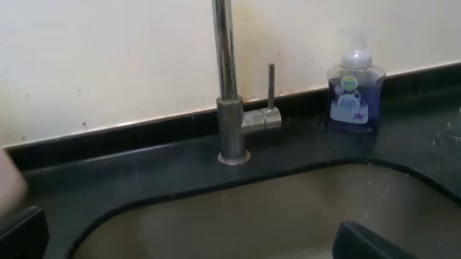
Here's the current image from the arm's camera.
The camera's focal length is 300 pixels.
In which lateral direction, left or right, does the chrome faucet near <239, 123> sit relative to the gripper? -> right
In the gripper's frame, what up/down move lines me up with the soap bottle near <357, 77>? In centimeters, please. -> down 7.1 centimeters
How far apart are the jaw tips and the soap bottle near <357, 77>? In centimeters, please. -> 44.9 centimeters
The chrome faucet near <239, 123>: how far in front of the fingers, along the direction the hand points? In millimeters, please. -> 301 millimeters
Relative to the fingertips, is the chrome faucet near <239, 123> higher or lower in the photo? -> higher
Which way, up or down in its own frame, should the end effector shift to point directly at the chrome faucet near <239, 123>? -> down
